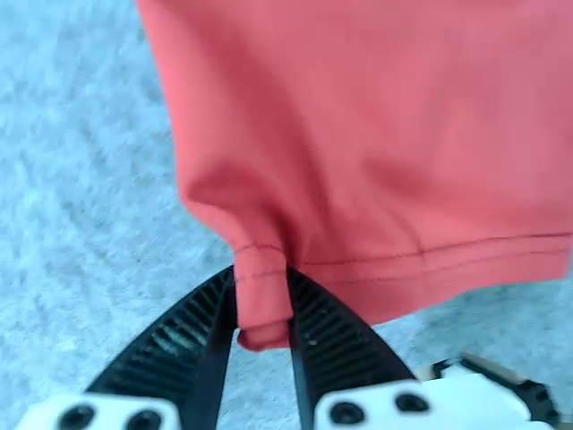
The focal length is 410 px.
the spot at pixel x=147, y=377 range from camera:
0.09 m.
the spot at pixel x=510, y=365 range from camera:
0.26 m.
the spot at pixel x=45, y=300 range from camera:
0.24 m.
